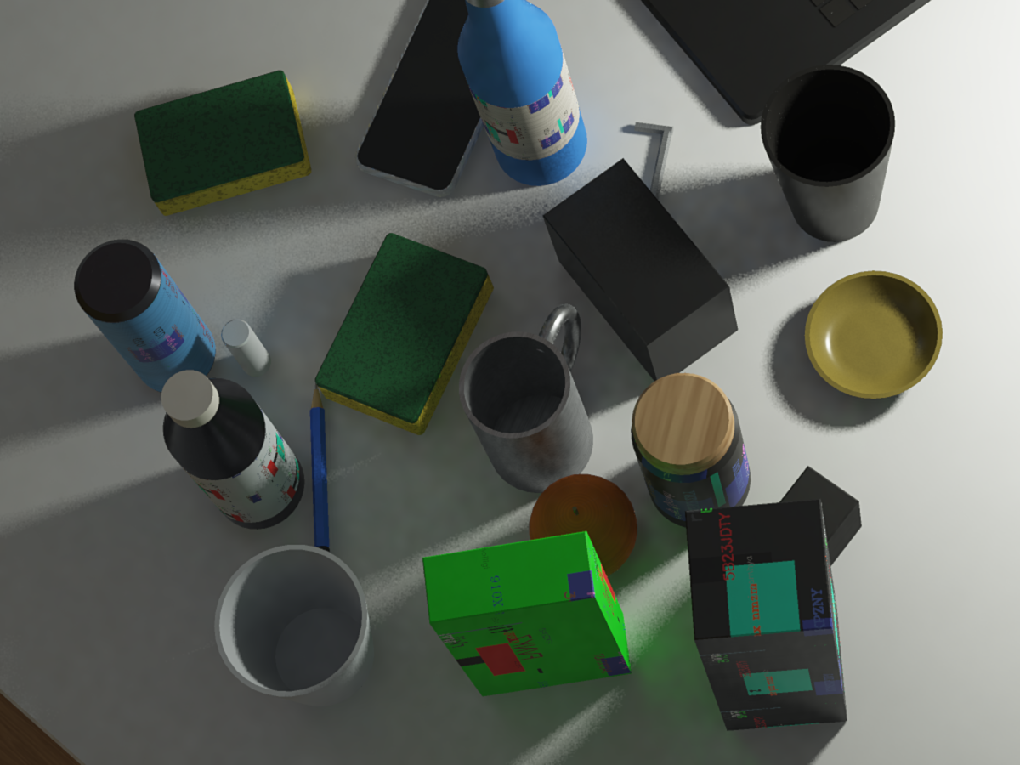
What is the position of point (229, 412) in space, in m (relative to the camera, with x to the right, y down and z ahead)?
(-0.160, 0.017, 1.509)

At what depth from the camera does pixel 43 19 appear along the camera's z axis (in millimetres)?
1781

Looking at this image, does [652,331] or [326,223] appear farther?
[326,223]

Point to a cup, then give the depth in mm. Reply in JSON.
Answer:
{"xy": [296, 626], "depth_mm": 1605}

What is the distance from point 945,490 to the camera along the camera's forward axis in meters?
1.57

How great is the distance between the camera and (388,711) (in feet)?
5.19

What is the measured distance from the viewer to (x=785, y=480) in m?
1.59

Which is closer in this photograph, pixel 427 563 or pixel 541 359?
pixel 427 563

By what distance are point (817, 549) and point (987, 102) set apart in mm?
425

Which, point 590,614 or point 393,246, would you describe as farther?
point 393,246

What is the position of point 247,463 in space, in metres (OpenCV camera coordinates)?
(-0.152, 0.047, 1.537)

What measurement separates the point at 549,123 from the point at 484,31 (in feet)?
0.35

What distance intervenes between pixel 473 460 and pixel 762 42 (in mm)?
325

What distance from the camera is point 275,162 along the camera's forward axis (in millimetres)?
1686

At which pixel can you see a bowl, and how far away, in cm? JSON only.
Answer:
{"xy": [874, 334], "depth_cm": 161.1}

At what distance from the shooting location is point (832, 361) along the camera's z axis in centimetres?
160.7

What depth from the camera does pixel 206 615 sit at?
162.0cm

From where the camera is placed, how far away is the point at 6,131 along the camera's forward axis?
1.76m

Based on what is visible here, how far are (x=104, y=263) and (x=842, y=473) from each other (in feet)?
1.50
